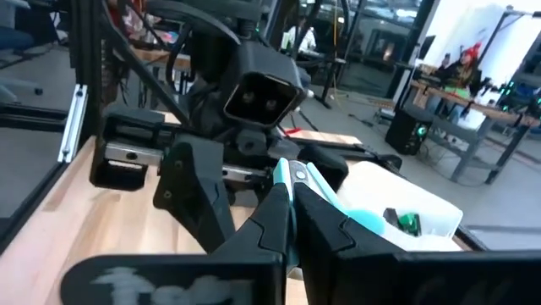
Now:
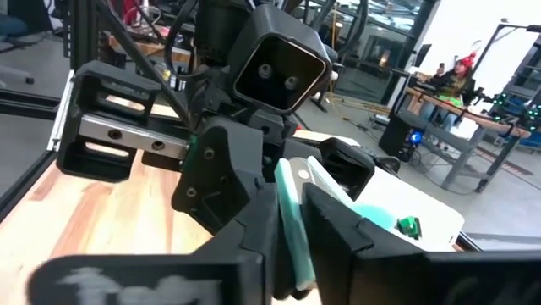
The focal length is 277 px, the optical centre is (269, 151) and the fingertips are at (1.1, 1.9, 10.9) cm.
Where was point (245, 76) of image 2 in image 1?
[232, 102]
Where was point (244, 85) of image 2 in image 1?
[232, 108]
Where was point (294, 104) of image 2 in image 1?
[276, 119]
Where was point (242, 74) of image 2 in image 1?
[229, 101]
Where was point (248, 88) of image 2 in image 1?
[235, 110]
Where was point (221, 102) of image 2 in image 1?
[214, 123]
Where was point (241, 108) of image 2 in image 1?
[229, 127]
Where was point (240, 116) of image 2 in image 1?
[229, 134]
